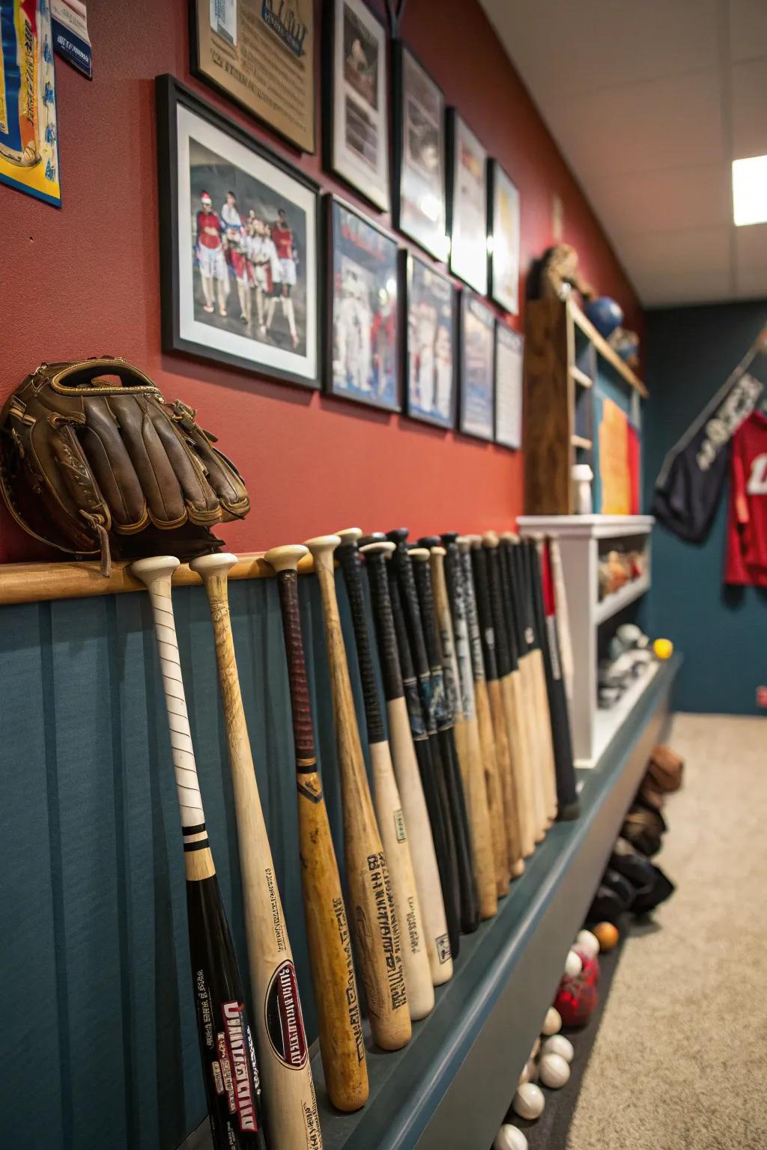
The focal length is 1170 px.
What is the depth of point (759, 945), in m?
2.995
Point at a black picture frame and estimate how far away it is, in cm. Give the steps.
Position in the image: (185, 275)
Endpoints: (171, 77), (264, 376)
Apparent span = sqrt((264 - 171)**2 + (376 - 77)**2) = 313 px
Physical span ~ 47.9 cm
Depth = focal length * physical span / apparent span = 1170 * 47.9 / 313 = 179.1 cm
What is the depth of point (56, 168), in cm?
156.6
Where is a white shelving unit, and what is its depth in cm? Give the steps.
Position in the image: (593, 617)
Endpoints: (589, 515), (598, 759)
Apparent span = sqrt((598 - 589)**2 + (759 - 515)**2) = 244 px
Physical span ~ 70.4 cm
Depth = focal length * physical span / apparent span = 1170 * 70.4 / 244 = 337.6 cm
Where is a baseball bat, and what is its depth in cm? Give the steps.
Position in the image: (319, 871)
Endpoints: (282, 549), (351, 1110)
Apparent span = sqrt((351 - 282)**2 + (1110 - 549)**2) = 565 px
Physical span ~ 82.0 cm
Depth = focal length * physical span / apparent span = 1170 * 82.0 / 565 = 169.8 cm
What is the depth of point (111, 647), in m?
1.530
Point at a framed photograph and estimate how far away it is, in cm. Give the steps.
Position in the image: (234, 244)
Endpoints: (170, 76), (274, 377)
Apparent span = sqrt((274 - 170)**2 + (377 - 76)**2) = 318 px
Physical span ~ 51.1 cm
Depth = focal length * physical span / apparent span = 1170 * 51.1 / 318 = 188.0 cm
